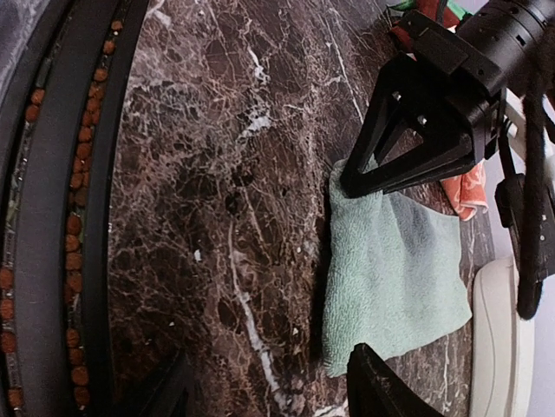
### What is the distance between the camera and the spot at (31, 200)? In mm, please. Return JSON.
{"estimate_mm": 93}

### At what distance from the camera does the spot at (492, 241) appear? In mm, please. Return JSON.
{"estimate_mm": 522}

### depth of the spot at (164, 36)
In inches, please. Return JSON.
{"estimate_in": 5.9}

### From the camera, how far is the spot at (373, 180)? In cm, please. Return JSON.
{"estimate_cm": 16.1}

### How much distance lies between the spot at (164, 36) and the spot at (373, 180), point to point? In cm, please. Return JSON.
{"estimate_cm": 14.9}

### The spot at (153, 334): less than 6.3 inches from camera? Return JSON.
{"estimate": true}

